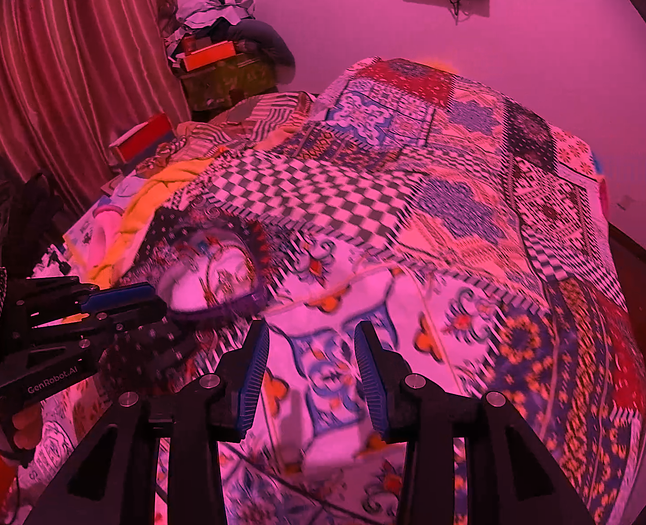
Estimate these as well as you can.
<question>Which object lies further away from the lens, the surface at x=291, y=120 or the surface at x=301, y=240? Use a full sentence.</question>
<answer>Seen from the camera, of the surface at x=291, y=120 and the surface at x=301, y=240 the further one is the surface at x=291, y=120.</answer>
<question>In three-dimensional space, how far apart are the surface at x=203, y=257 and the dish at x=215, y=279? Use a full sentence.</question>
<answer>Measured in 3D, the distance from the surface at x=203, y=257 to the dish at x=215, y=279 is 3.4 centimetres.</answer>
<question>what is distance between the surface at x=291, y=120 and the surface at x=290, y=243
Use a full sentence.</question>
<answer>Between the surface at x=291, y=120 and the surface at x=290, y=243, the distance is 79.3 centimetres.</answer>
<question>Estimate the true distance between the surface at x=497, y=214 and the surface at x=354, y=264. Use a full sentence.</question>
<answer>The vector from the surface at x=497, y=214 to the surface at x=354, y=264 has a length of 24.8 centimetres.</answer>
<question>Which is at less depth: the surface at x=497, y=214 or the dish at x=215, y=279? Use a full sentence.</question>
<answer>Between the surface at x=497, y=214 and the dish at x=215, y=279, the one closer to the camera is the dish at x=215, y=279.</answer>
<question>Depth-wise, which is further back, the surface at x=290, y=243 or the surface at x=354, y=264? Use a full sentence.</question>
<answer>Out of the surface at x=290, y=243 and the surface at x=354, y=264, the one further from the camera is the surface at x=290, y=243.</answer>
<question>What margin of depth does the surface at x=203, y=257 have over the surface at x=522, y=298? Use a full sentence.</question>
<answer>Relative to the surface at x=522, y=298, the surface at x=203, y=257 is further back by 5.5 centimetres.</answer>
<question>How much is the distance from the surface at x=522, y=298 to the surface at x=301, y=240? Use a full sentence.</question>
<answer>distance from the surface at x=522, y=298 to the surface at x=301, y=240 is roughly 21.7 centimetres</answer>
